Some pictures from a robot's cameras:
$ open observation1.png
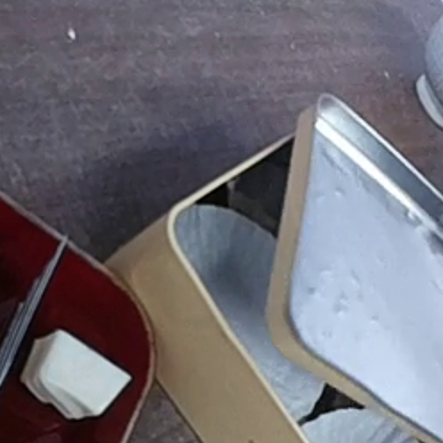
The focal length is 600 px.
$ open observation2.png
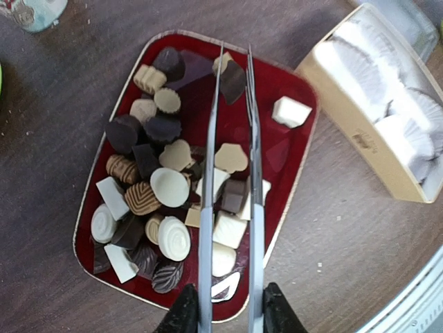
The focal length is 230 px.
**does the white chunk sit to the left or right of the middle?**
right

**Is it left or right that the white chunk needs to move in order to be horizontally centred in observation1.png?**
right

